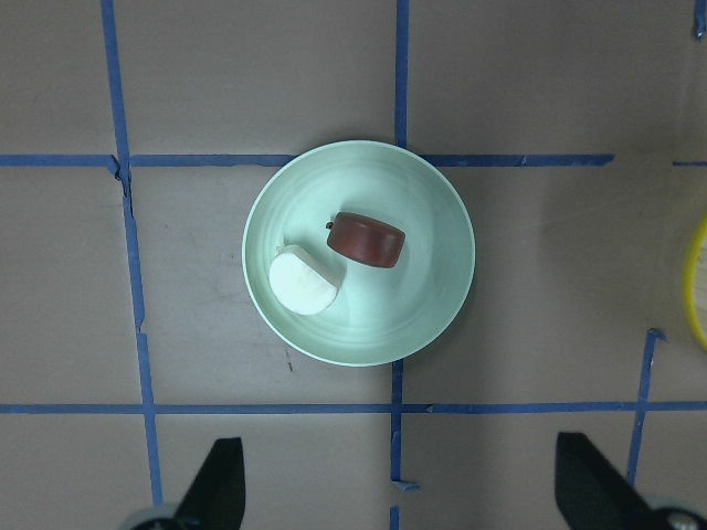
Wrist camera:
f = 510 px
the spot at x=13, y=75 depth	42.5 centimetres
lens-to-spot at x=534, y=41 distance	42.1 centimetres
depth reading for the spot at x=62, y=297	47.3 centimetres
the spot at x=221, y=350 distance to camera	48.8 centimetres
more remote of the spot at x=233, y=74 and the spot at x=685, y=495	the spot at x=685, y=495
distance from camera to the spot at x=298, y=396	50.0 centimetres
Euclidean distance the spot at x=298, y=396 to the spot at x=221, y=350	8.7 centimetres
